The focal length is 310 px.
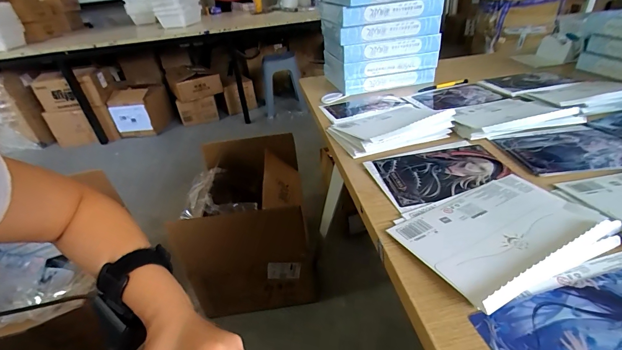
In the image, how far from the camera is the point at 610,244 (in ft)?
1.002

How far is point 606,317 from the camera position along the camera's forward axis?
24.4cm

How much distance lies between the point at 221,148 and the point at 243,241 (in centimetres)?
48.7

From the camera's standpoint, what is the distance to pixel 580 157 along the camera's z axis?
438mm

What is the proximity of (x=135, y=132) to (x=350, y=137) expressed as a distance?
248.9cm

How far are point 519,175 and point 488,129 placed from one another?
0.111 metres

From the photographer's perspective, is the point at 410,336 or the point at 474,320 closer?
the point at 474,320

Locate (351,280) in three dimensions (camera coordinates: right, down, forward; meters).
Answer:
(0.150, 0.395, 1.151)

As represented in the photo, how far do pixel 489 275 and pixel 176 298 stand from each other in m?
0.283

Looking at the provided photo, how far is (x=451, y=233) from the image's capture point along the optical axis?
326 mm

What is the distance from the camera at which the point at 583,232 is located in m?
0.293

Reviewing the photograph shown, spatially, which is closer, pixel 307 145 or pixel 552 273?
pixel 552 273

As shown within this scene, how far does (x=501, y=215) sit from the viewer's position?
0.341 metres

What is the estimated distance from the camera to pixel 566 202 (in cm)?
35.3

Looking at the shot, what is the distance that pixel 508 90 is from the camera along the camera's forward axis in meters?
0.701

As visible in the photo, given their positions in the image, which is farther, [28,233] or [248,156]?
[248,156]

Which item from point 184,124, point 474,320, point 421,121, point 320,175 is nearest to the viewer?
point 474,320

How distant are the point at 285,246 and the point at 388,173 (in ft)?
1.966

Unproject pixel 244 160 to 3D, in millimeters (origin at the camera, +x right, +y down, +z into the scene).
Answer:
(-277, -62, 1285)

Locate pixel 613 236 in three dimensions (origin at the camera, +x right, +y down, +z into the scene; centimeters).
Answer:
(30.2, 6.1, 30.7)

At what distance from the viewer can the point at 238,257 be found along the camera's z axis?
3.246 feet

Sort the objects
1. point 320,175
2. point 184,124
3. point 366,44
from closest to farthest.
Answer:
point 366,44 → point 320,175 → point 184,124

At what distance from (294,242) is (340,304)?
0.335m
